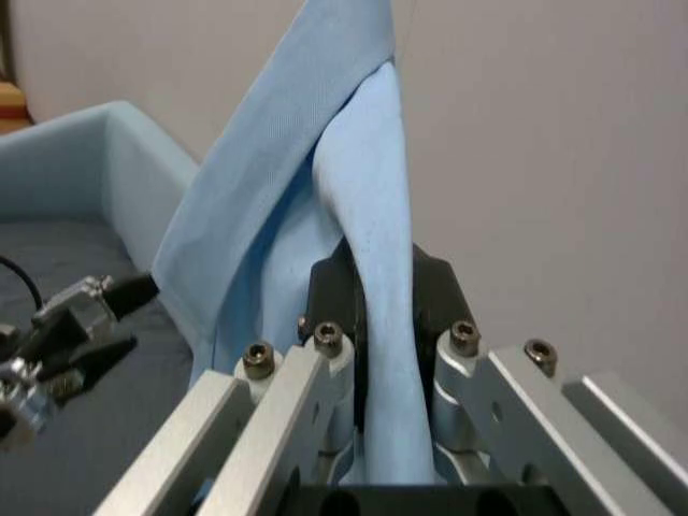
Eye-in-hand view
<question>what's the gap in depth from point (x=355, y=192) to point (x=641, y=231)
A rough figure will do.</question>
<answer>Around 34 centimetres.</answer>
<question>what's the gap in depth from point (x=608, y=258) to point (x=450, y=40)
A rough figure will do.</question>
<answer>Around 10 centimetres.</answer>
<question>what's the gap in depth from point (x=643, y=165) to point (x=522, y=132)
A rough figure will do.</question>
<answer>Around 8 centimetres.</answer>
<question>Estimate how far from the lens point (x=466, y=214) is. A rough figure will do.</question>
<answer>Around 61 centimetres.</answer>
